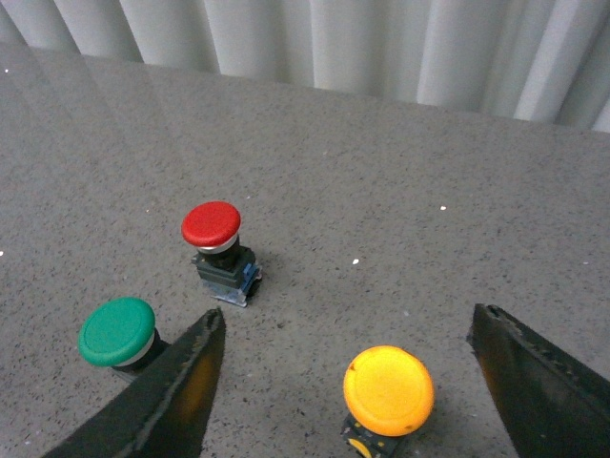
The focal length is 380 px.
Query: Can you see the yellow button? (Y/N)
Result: Y
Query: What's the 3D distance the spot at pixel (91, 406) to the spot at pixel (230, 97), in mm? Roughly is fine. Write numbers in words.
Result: four hundred thirteen millimetres
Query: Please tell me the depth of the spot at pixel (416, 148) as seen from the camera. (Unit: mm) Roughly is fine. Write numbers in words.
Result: four hundred eleven millimetres
